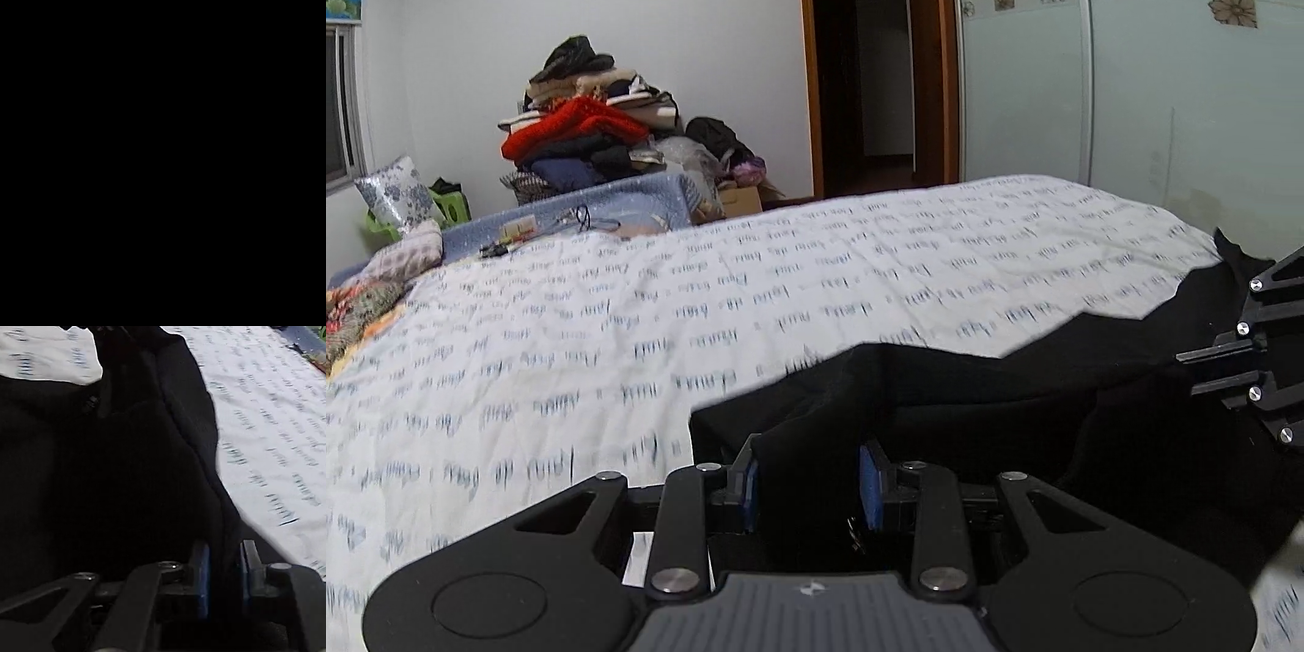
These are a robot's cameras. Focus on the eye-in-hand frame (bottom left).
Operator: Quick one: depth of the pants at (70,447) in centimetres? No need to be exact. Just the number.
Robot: 27
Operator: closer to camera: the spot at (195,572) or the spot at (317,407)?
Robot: spot at (195,572)
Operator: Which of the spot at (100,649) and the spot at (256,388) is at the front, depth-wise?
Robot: spot at (100,649)
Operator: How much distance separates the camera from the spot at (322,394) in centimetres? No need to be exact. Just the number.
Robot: 79
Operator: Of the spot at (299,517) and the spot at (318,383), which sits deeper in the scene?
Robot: spot at (318,383)
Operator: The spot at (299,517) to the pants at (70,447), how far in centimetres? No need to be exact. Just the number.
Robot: 24
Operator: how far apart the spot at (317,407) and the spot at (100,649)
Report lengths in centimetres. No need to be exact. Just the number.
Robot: 73
